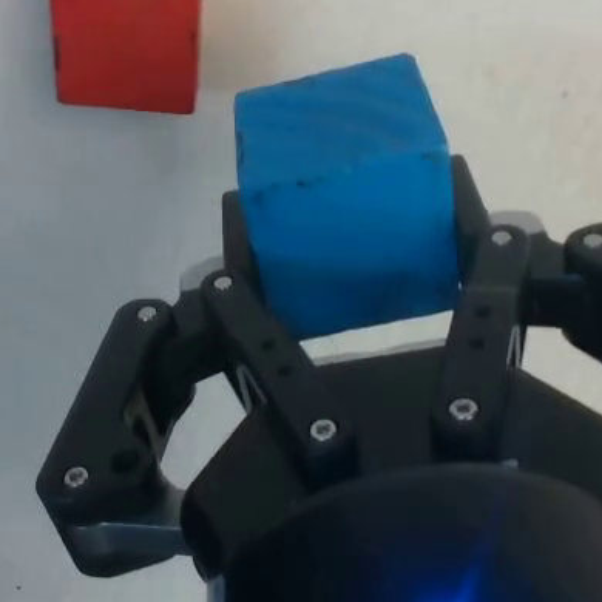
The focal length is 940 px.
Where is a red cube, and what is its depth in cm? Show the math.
Pixel: (125, 34)
Opposite edges: (53, 38), (199, 38)
Apparent size = 199 - 53 = 146 px
Real size ~ 5.0 cm
Depth = focal length * real size / apparent size = 940 * 5.0 / 146 = 32.2 cm
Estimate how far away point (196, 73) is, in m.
0.330
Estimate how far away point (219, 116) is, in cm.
39.3
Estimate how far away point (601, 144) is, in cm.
40.0
